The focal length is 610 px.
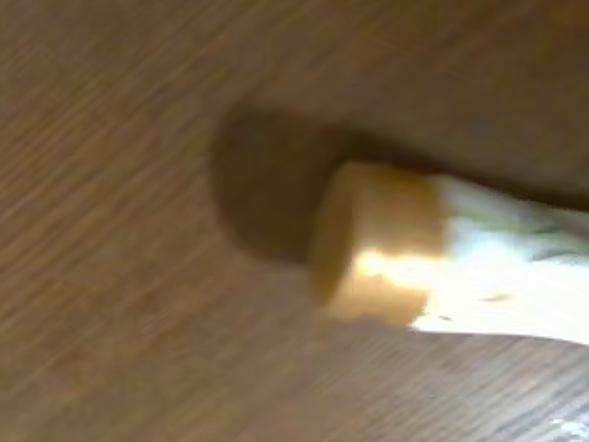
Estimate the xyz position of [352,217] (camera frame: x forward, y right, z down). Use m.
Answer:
(0.192, 0.017, -0.001)

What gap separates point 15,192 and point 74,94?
40 mm

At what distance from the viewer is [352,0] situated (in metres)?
0.217

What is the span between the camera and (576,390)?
9.20 inches

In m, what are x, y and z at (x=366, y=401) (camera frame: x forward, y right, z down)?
(0.225, 0.026, 0.066)

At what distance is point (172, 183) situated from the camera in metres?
0.212

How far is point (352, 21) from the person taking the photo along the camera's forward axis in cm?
21.8

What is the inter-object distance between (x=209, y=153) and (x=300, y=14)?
0.187 feet

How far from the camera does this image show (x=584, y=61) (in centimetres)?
22.8

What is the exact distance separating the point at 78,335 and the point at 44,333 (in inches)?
0.48

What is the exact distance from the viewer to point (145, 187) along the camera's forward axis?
0.693 feet

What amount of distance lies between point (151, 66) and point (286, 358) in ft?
0.373

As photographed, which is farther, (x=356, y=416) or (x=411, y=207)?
(x=356, y=416)

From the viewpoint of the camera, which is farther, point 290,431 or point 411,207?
point 290,431

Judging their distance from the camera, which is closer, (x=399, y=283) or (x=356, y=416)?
(x=399, y=283)

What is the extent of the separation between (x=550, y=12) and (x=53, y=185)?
0.184 metres

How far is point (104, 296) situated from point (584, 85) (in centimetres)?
18.5

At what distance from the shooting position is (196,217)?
0.214m

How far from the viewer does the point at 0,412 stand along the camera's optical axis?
8.19 inches

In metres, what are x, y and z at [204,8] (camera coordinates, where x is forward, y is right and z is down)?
(0.211, -0.032, -0.073)

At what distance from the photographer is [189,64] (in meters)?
0.211
